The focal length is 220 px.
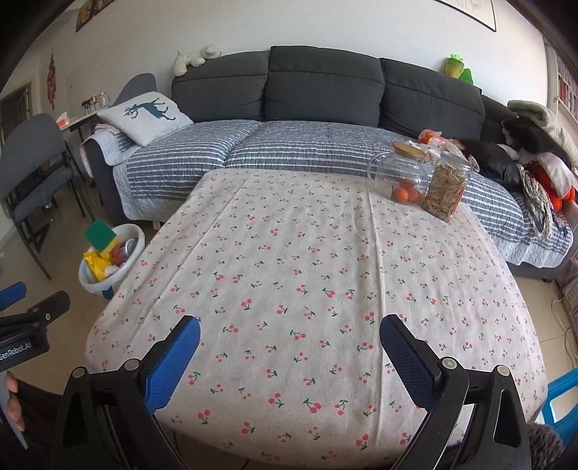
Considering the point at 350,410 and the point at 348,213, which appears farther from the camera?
the point at 348,213

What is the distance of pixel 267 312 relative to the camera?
272mm

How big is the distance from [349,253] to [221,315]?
0.219m

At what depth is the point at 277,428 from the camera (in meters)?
0.167

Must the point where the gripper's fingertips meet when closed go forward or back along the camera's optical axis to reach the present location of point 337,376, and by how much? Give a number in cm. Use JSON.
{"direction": "forward", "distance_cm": 7.9}

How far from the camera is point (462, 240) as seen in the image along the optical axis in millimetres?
387

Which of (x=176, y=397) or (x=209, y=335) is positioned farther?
(x=209, y=335)

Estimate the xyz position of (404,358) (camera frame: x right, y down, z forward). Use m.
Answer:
(0.049, 0.045, 0.078)

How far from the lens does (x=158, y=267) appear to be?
32.4 cm

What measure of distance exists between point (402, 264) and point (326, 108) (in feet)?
2.950

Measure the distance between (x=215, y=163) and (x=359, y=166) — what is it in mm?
432

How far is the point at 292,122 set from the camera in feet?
2.931

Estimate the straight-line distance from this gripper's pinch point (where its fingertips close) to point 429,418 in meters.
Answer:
0.097

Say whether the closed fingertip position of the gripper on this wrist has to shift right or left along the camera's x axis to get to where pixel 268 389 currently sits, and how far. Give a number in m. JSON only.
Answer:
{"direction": "left", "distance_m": 0.024}

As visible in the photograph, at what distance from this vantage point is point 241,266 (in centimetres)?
33.0

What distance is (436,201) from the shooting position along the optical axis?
1.449 ft

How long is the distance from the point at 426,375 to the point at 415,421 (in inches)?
7.24

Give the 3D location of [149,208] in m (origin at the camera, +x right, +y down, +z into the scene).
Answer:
(-0.581, -0.184, 0.774)

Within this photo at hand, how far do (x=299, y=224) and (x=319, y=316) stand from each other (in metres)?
0.194

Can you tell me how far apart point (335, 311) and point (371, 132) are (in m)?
0.828

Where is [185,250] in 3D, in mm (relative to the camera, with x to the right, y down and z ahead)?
(-180, -6, 353)

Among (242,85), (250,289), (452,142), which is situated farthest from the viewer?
(242,85)

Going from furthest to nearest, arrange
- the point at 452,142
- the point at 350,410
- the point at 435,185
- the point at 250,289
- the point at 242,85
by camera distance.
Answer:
the point at 242,85 > the point at 452,142 > the point at 435,185 > the point at 250,289 > the point at 350,410

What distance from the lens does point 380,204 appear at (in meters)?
0.467

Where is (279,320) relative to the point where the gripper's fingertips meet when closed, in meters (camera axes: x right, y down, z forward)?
(-0.015, 0.046, 0.135)

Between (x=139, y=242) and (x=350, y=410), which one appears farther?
(x=139, y=242)

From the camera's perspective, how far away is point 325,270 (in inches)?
12.94
